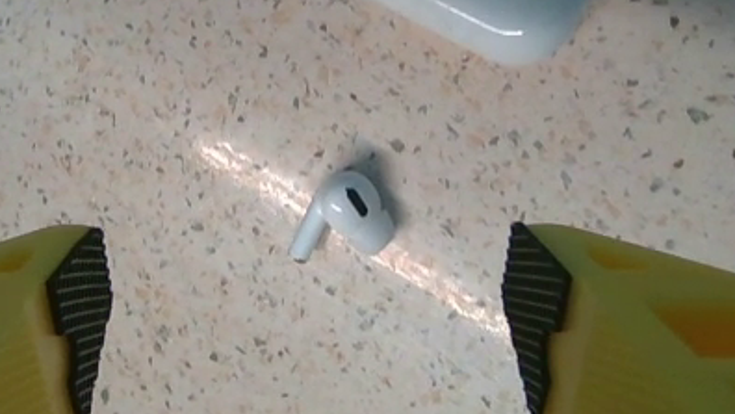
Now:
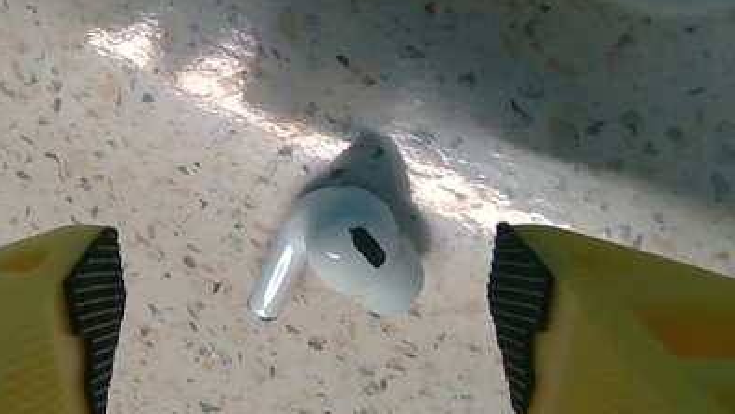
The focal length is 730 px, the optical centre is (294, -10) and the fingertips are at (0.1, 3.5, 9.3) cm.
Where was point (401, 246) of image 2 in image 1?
[380, 211]
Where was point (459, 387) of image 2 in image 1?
[419, 323]
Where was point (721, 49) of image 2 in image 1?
[559, 93]
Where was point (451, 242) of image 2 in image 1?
[414, 216]
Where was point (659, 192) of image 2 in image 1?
[532, 183]
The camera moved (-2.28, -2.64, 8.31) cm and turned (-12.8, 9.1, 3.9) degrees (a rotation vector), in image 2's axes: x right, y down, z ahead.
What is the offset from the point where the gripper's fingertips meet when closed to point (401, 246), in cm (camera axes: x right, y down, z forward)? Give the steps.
Same point in image 1: (380, 211)
Lens distortion: small
Corrected for the turn = (380, 211) rotated by (12.8, -9.1, -3.9) degrees = (271, 38)
Shift in y = 38 - 246 = -208 px
Pixels from centre = 38 - (-10) = 48 px
Depth = (focal length * move down - pixels from centre * move ahead) / shift = (730 * (-2.64) - 48 * 8.31) / (-208) = (-1927.2 - 398.88) / (-208) = -2326.08 / (-208) = 11.2 cm
Right of the camera = (x - centre x) * depth / focal length = (401 - 294) * 11.2 / 730 = 1.6 cm
Down from the camera = (y - centre y) * depth / focal length = (246 - (-10)) * 11.2 / 730 = 3.9 cm
Offset = (right, down, depth) - fingertips = (1.6, 3.9, 11.2) - (0.1, 3.5, 9.3) = (1.5, 0.4, 1.9) cm
Between the fingers? maybe
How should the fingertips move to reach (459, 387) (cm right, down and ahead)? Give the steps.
Same point in image 1: (419, 323)
Lens distortion: small
Corrected for the turn = (419, 323) rotated by (12.8, -9.1, -3.9) degrees = (312, 133)
Shift in y = 133 - 387 = -254 px
Pixels from centre = 133 - (-10) = 143 px
Depth = (focal length * move down - pixels from centre * move ahead) / shift = (730 * (-2.64) - 143 * 8.31) / (-254) = (-1927.2 - 1188.33) / (-254) = -3115.53 / (-254) = 12.3 cm
Right of the camera = (x - centre x) * depth / focal length = (459 - 294) * 12.3 / 730 = 2.8 cm
Down from the camera = (y - centre y) * depth / focal length = (387 - (-10)) * 12.3 / 730 = 6.7 cm
Offset = (right, down, depth) - fingertips = (2.8, 6.7, 12.3) - (0.1, 3.5, 9.3) = (2.7, 3.2, 3.0) cm
Between the fingers? no
